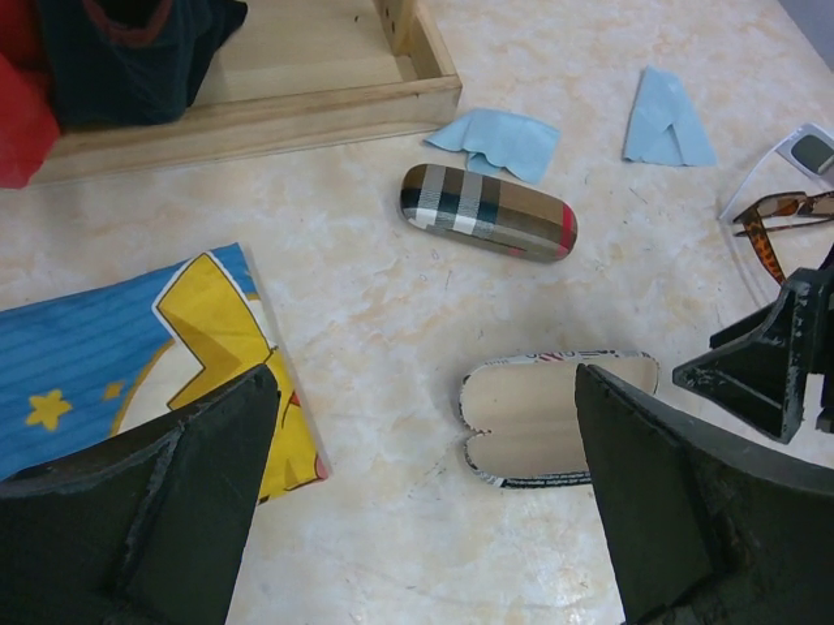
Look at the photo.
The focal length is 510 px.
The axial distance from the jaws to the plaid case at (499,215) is 26 cm.
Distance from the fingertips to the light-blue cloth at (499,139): 40 cm.
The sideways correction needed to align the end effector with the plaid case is 6 cm to the right.
